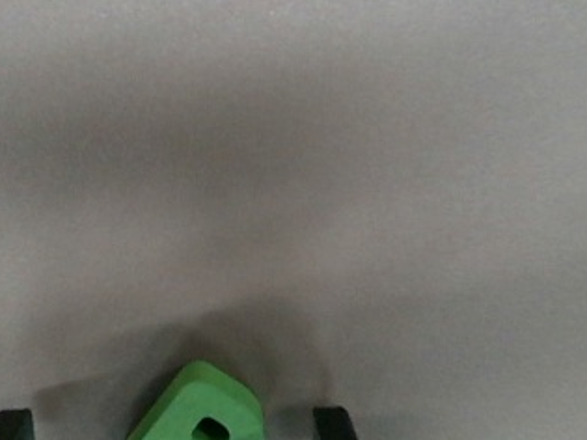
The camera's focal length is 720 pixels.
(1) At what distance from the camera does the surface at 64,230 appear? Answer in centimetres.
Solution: ~14.1 centimetres.
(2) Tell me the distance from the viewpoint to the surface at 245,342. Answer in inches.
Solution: ~6.0 inches.
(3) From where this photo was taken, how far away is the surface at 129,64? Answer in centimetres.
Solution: ~13.0 centimetres.
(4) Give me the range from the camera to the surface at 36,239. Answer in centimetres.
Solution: ~14.1 centimetres.
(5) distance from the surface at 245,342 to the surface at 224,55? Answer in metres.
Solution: ~0.060 metres.
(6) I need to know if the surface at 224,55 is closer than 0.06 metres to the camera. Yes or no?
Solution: No.
